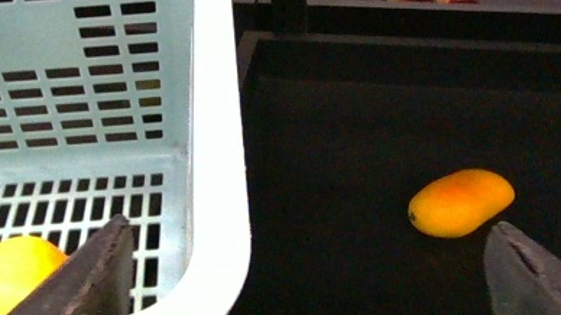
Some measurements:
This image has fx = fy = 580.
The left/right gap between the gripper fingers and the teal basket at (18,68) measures 7 inches left.
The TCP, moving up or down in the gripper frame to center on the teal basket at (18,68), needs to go 4 inches down.
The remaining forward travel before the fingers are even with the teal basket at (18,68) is 11 inches.
